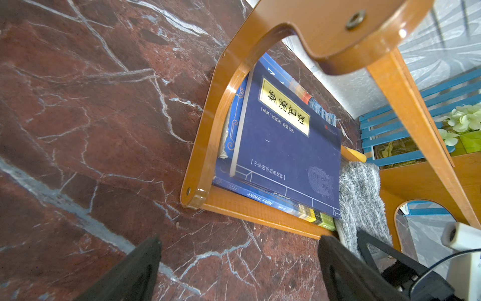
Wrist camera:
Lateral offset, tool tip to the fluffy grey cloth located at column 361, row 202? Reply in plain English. With respect to the gripper tips, the lateral displacement of the fluffy grey cloth is 191 mm to the right.
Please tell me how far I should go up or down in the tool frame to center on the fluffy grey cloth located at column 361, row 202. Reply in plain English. The TCP, moving up or down in gripper coordinates to center on the fluffy grey cloth located at column 361, row 202, needs to go 99 mm down.
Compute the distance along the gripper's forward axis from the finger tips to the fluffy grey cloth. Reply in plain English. The along-axis distance from the fingertips to the fluffy grey cloth works out to 138 mm.
